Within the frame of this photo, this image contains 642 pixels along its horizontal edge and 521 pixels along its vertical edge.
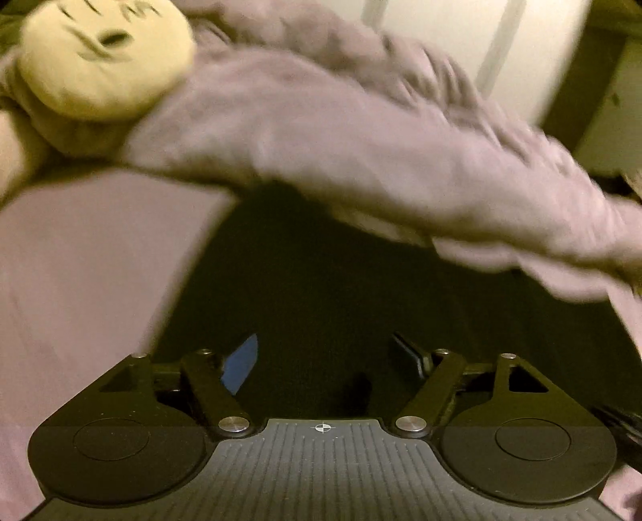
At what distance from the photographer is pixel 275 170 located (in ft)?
1.141

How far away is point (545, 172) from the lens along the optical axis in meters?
0.397

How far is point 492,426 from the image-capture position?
54mm

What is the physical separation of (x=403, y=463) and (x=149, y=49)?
17.93 inches

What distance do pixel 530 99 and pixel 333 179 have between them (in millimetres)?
2044

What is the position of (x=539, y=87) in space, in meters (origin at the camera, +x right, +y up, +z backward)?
(1.467, 1.203, -1.340)

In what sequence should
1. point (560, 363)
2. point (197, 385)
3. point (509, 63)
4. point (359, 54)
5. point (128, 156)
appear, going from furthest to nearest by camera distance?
point (509, 63) > point (359, 54) > point (128, 156) > point (560, 363) > point (197, 385)

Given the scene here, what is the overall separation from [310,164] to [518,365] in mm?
318

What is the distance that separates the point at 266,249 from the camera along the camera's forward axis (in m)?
0.271

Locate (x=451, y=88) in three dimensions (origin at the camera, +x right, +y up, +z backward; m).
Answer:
(0.340, 0.462, -0.628)

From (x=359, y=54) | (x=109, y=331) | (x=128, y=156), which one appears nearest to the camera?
(x=109, y=331)

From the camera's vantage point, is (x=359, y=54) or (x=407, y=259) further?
(x=359, y=54)

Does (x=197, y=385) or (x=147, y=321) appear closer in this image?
(x=197, y=385)

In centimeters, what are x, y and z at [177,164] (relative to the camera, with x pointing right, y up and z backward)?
(-18.5, 13.1, -33.9)

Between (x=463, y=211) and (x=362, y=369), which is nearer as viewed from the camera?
(x=362, y=369)

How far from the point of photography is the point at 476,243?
0.406 m

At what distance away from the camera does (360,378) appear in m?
0.206

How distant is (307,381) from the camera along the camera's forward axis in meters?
0.198

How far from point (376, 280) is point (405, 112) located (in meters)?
0.313

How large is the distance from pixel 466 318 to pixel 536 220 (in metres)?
0.249

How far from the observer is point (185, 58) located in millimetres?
319

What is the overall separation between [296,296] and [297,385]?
0.077 metres

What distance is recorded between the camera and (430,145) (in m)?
0.373
